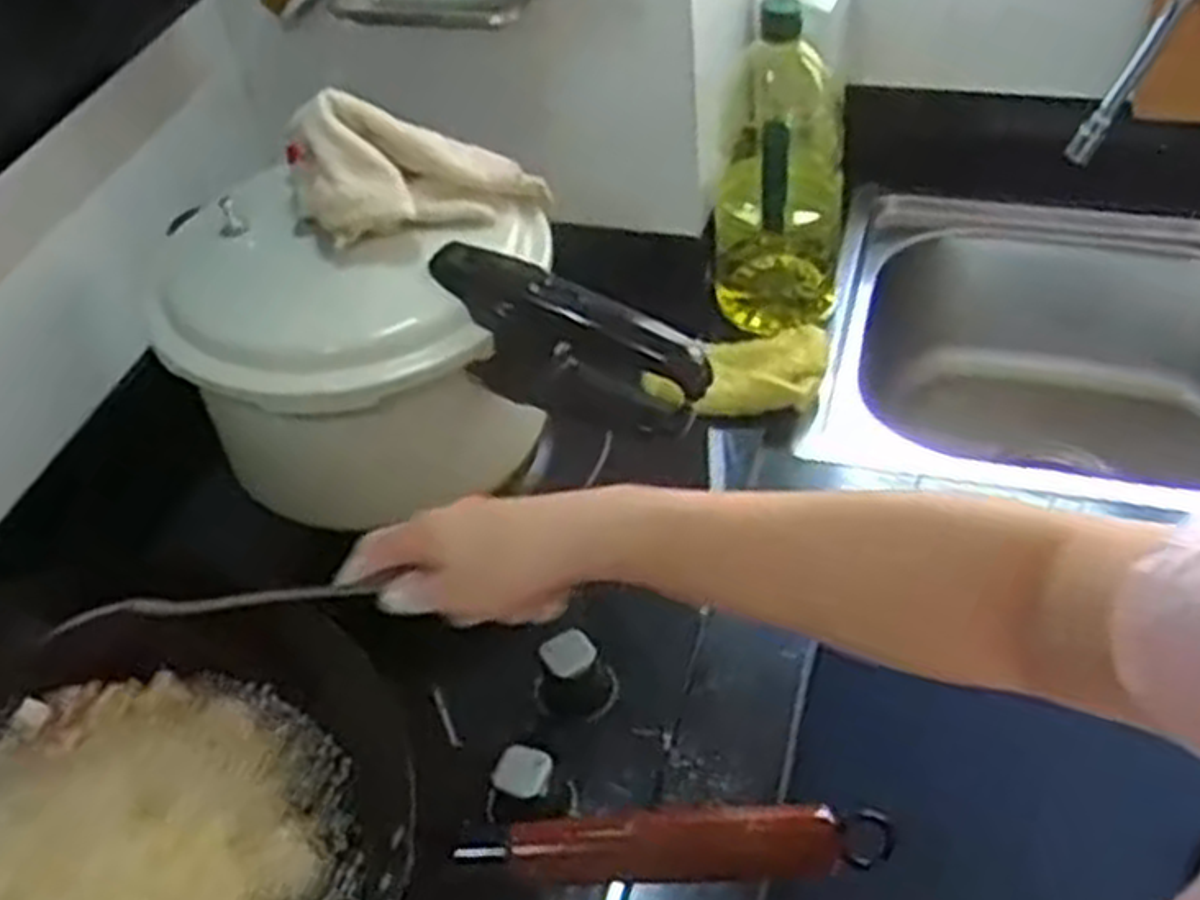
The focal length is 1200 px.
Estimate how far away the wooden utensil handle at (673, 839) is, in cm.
57.0
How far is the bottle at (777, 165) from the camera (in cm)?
105.4
